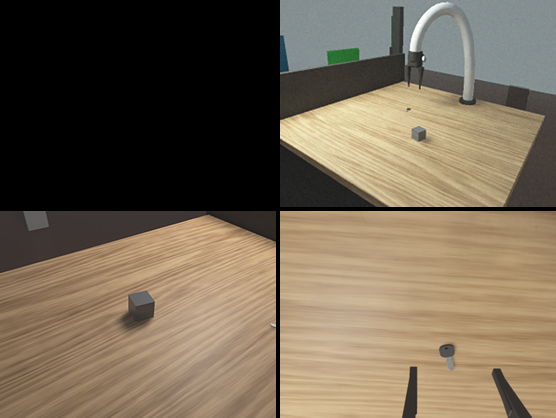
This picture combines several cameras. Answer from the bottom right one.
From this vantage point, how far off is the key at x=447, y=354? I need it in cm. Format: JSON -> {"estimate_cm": 26.6}
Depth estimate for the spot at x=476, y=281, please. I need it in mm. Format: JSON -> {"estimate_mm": 216}
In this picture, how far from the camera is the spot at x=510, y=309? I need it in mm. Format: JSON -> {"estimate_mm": 234}
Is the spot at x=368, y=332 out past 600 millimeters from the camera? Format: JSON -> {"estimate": false}
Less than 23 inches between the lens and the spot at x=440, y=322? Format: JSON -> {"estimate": true}
